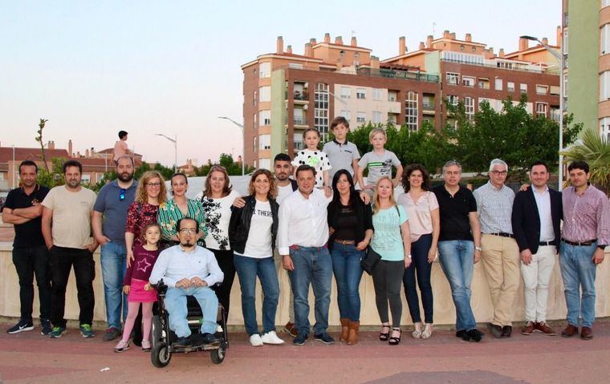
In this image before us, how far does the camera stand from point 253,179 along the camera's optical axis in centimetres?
782

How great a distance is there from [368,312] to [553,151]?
33.7 metres

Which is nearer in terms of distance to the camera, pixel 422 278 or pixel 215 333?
pixel 215 333

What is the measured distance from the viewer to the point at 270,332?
7.80m

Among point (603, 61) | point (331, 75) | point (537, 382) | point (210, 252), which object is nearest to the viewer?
point (537, 382)

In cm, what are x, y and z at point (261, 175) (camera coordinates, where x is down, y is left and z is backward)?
(-19, 49, -777)

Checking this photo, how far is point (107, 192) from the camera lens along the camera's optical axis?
26.3ft

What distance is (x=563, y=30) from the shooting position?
54.4 m

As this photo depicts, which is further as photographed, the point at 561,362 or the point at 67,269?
the point at 67,269

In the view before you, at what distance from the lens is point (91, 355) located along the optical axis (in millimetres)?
7266

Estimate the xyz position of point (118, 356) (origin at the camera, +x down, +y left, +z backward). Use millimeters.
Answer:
(1731, 1964, -7227)

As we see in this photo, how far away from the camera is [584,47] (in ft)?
148

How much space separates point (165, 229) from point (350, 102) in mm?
73505

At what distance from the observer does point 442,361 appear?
23.0 ft

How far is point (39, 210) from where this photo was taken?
323 inches

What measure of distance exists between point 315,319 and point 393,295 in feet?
3.17

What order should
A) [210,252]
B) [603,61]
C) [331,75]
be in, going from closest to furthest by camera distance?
[210,252]
[603,61]
[331,75]

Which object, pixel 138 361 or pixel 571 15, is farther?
pixel 571 15

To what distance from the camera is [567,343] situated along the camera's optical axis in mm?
7914

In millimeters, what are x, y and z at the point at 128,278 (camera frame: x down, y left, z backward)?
(962, 1955, -7621)

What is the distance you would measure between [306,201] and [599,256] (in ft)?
11.5

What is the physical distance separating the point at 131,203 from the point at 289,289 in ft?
7.26

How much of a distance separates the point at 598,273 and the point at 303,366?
4.61 meters
